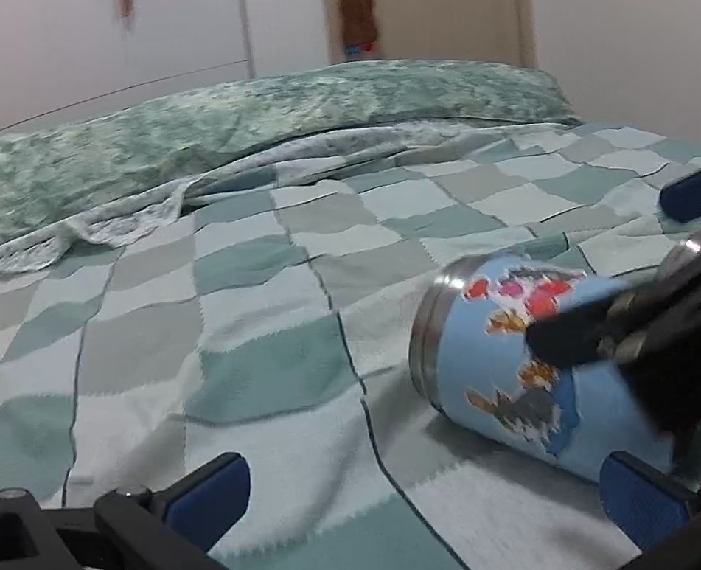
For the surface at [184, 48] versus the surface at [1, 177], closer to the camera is the surface at [1, 177].
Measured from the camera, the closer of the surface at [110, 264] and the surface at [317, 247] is the surface at [317, 247].
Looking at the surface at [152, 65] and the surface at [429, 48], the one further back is the surface at [429, 48].
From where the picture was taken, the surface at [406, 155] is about 799 millimetres away.
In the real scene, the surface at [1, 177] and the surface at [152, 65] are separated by 1111 millimetres, point to point.
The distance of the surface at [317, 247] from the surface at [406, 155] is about 351 millimetres.
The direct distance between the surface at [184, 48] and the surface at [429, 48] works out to 953 millimetres.
